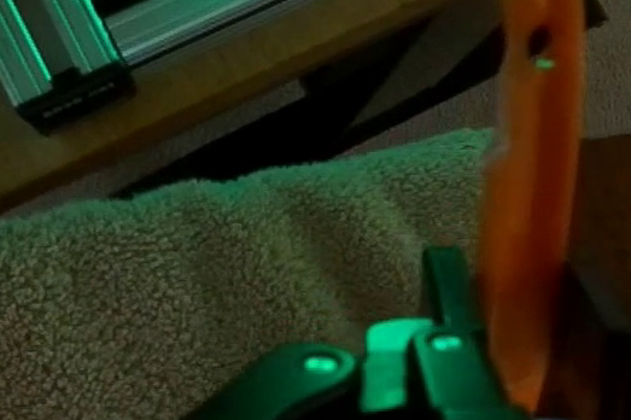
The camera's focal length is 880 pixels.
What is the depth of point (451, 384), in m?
0.115
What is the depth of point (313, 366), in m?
0.118
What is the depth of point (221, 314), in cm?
27.5
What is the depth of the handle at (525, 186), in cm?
15.6
